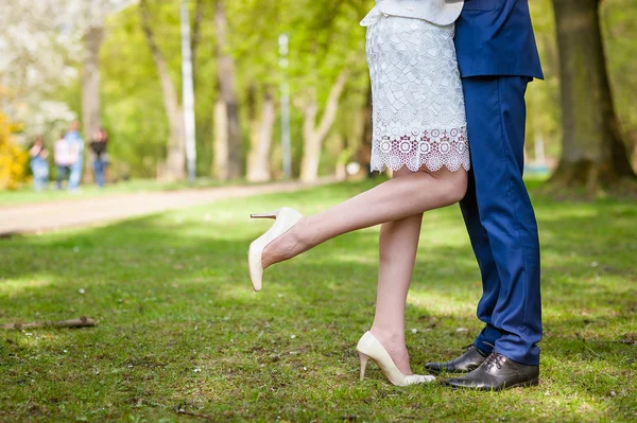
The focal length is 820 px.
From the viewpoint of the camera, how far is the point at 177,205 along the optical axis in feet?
54.8

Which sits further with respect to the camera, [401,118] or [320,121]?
[320,121]

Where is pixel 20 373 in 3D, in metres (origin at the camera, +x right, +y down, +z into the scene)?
(-1.17, 0.64, 3.21)

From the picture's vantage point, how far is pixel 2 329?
4035 millimetres

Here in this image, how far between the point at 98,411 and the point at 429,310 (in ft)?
8.40

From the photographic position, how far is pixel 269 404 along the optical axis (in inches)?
112

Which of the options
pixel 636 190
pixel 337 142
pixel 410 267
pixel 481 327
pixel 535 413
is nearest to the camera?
pixel 535 413

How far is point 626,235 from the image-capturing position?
30.4 ft

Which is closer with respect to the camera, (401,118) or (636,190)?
(401,118)

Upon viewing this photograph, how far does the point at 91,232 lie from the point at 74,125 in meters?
14.3

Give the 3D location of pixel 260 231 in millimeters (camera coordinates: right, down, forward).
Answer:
(-759, 265, 10719)

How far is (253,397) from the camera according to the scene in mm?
2955

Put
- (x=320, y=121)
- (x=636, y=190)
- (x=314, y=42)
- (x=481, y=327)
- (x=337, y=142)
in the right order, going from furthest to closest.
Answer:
(x=337, y=142)
(x=320, y=121)
(x=314, y=42)
(x=636, y=190)
(x=481, y=327)

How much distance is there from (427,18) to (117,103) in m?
46.2

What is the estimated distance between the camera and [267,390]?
304cm

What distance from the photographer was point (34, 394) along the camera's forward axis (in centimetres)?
291

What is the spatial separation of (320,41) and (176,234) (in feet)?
36.0

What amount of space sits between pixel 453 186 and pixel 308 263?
4529 mm

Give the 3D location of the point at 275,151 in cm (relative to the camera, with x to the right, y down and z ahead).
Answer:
(-297, -418, 5638)

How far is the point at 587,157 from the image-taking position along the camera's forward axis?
1488cm

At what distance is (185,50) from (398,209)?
31358 millimetres

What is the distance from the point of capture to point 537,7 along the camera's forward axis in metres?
27.6

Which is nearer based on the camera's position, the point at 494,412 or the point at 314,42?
the point at 494,412
